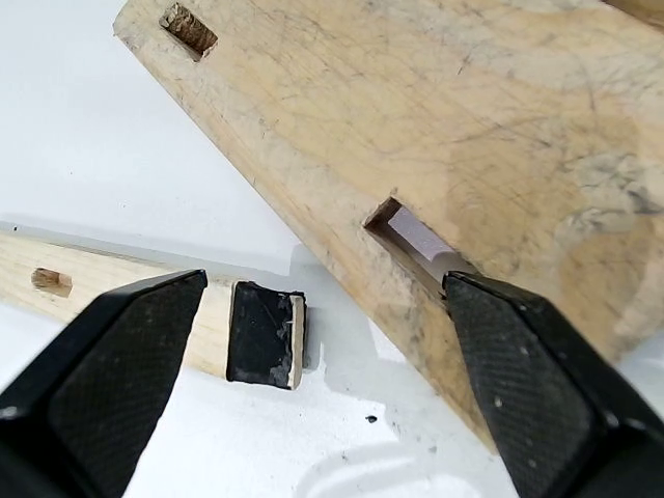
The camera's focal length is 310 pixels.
Pixel <314, 78> appears at a camera distance of 11 cm.
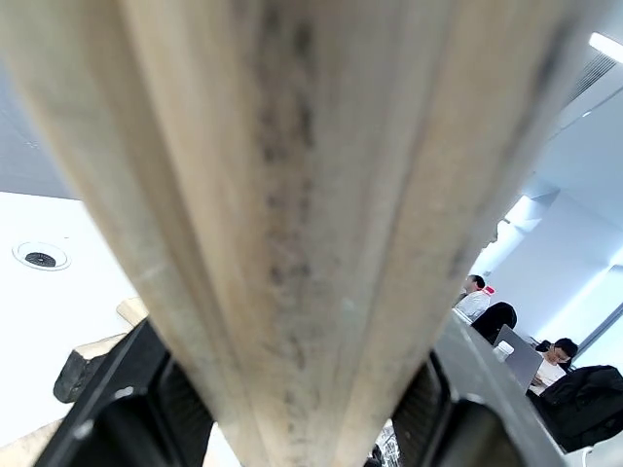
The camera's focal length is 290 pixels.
Pixel <197, 390> appears at a camera distance of 6 cm.
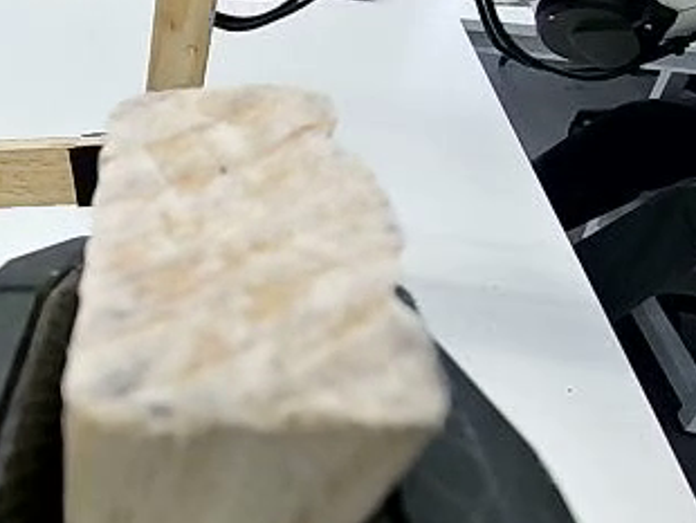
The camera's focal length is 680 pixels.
Pixel <160, 46> appears at a camera distance of 21 cm.
